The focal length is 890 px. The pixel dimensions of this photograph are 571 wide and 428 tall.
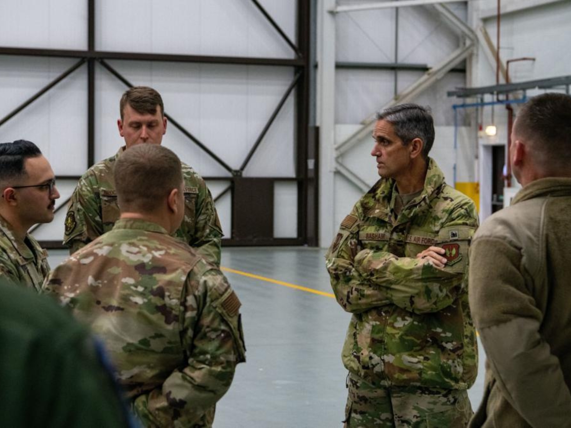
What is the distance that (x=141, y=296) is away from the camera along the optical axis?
275 cm

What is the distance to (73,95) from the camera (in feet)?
59.6

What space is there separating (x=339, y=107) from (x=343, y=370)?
12.5 metres

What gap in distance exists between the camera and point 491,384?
2.80 m

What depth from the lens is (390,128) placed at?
408 cm

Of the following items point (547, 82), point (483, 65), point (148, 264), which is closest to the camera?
point (148, 264)

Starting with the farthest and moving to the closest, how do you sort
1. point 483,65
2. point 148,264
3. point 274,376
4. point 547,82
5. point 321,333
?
point 483,65
point 547,82
point 321,333
point 274,376
point 148,264

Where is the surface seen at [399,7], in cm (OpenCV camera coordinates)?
(249, -450, 1942)

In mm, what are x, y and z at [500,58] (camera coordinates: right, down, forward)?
(4558, -3303, 18939)

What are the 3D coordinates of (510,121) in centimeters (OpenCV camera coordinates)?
(459, -190, 1824)

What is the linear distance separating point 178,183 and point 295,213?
16.9 m

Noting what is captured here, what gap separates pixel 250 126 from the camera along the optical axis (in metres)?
19.3

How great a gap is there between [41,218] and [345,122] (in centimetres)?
1625

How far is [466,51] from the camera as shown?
65.0ft

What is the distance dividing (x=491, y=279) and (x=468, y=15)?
60.6ft

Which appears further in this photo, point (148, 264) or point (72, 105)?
point (72, 105)

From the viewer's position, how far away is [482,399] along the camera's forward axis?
9.40 ft

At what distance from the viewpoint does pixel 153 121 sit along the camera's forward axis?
447cm

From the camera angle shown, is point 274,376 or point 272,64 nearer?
point 274,376

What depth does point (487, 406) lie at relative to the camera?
281 centimetres

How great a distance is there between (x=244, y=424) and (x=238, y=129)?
529 inches

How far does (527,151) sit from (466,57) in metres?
17.8

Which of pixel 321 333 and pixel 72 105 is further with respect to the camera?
pixel 72 105
